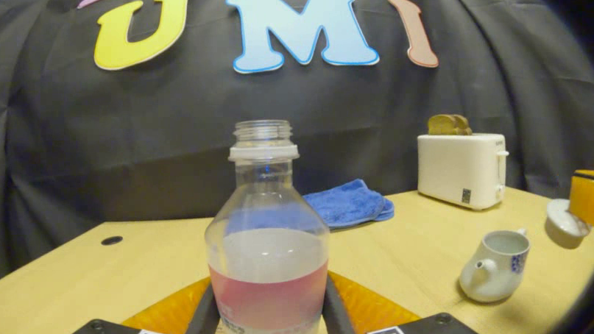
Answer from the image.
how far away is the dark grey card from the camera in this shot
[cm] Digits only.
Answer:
Can't see any dark grey card.
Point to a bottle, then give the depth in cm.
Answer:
(269, 257), 9.1 cm
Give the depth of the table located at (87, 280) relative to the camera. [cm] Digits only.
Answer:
23.0
